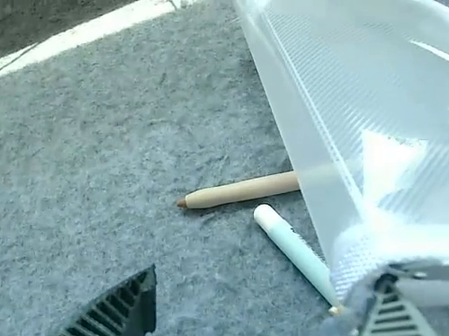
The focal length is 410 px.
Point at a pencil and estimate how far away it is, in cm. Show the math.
Position in the image: (278, 183)
Endpoints: (176, 203), (296, 180)
Span in the image = √((296 − 176)² + (203 − 180)²) = 122 px
Real span ≈ 6.8 cm
Depth = focal length × real span / span in the image = 410 × 6.8 / 122 = 22.9 cm
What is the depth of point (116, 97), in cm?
29.7
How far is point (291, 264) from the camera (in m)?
0.209
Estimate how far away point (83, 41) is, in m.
0.335
